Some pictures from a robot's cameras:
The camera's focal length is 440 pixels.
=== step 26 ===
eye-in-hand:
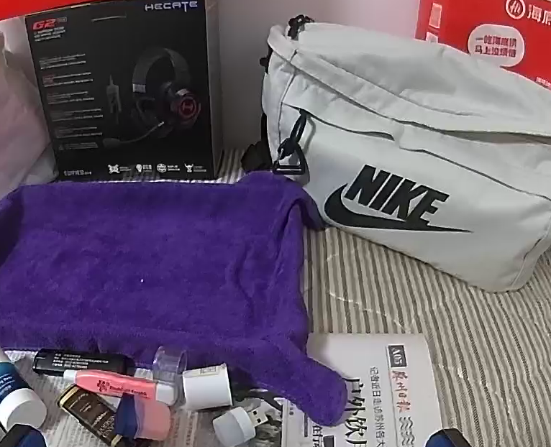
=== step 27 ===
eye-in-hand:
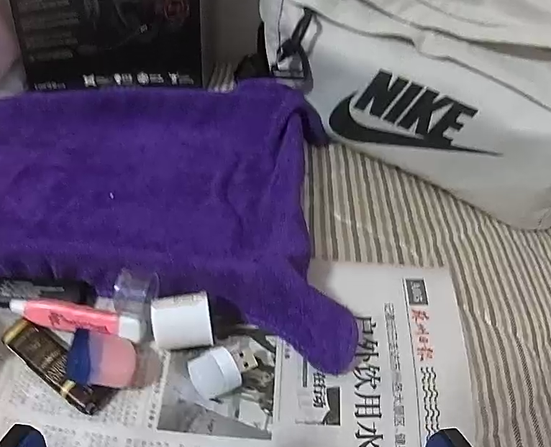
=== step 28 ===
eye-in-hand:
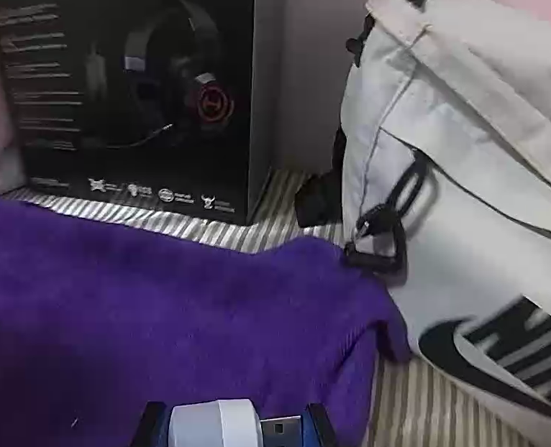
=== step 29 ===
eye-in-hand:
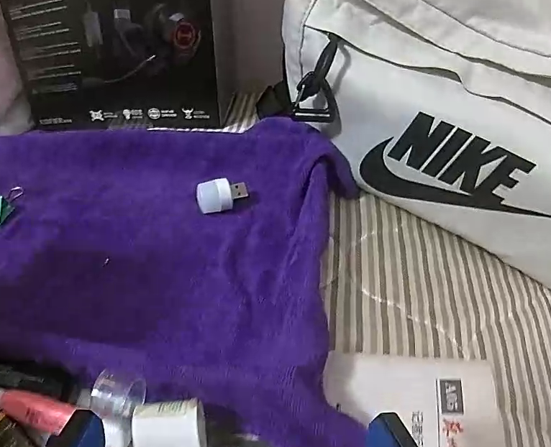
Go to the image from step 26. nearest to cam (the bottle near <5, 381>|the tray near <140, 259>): bottle
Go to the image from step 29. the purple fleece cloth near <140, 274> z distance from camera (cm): 27.7
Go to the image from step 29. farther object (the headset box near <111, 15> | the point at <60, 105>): point at <60, 105>
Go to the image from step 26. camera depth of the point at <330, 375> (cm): 28.6
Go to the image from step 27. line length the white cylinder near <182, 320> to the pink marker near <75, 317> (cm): 6.6
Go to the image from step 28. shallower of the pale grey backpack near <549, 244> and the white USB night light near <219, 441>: white USB night light
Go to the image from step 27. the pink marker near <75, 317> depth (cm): 23.3
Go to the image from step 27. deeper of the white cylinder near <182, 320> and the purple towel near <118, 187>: purple towel
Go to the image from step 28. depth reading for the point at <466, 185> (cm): 19.3
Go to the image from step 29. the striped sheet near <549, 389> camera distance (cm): 22.0
